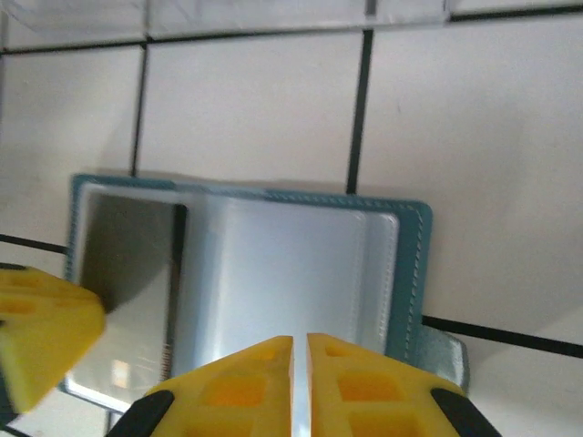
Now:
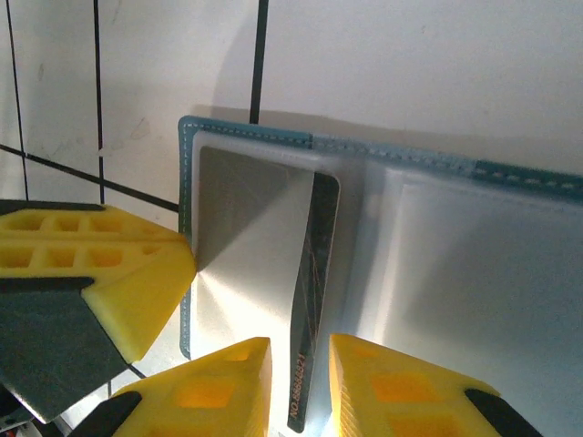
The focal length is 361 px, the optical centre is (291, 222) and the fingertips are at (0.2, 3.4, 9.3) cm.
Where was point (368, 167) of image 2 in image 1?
[209, 199]
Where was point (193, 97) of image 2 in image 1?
[82, 160]
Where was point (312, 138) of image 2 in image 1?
[174, 183]
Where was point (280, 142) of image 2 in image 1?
[150, 187]
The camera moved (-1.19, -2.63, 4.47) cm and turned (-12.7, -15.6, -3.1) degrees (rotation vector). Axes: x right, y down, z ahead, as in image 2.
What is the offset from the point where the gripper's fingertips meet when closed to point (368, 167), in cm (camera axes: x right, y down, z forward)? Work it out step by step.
Same point in image 1: (209, 199)
Lens distortion: small
Without the rotation = (209, 199) rotated by (12.7, 15.6, 3.1) degrees = (311, 115)
Shift in x = 311 - 368 = -57 px
Pixels from centre = 311 - 291 = 20 px
Depth = (focal length * move right - pixels from centre * move ahead) / shift = (361 * (-1.19) - 20 * 4.47) / (-57) = (-429.59 - 89.4) / (-57) = -518.99 / (-57) = 9.1 cm
Right of the camera = (x - centre x) * depth / focal length = (368 - 291) * 9.1 / 361 = 1.9 cm
Down from the camera = (y - centre y) * depth / focal length = (167 - 222) * 9.1 / 361 = -1.4 cm
From the fingertips = (right, down, depth) - fingertips = (1.9, -1.4, 9.1) - (0.2, 3.4, 9.3) = (1.7, -4.8, -0.2) cm
Would closing now pinch that exact spot? no
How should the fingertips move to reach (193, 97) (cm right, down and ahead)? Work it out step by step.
Same point in image 1: (82, 160)
Lens distortion: small
Without the rotation = (82, 160) rotated by (12.7, 15.6, 3.1) degrees = (195, 76)
Shift in y = 76 - 97 = -21 px
Pixels from centre = 76 - 222 = -146 px
Depth = (focal length * move down - pixels from centre * move ahead) / shift = (361 * (-2.63) - (-146) * 4.47) / (-21) = (-949.43 - (-652.62)) / (-21) = -296.81 / (-21) = 14.1 cm
Right of the camera = (x - centre x) * depth / focal length = (193 - 291) * 14.1 / 361 = -3.8 cm
Down from the camera = (y - centre y) * depth / focal length = (97 - 222) * 14.1 / 361 = -4.9 cm
From the fingertips = (right, down, depth) - fingertips = (-3.8, -4.9, 14.1) - (0.2, 3.4, 9.3) = (-4.0, -8.3, 4.8) cm
Would closing now pinch that exact spot? no
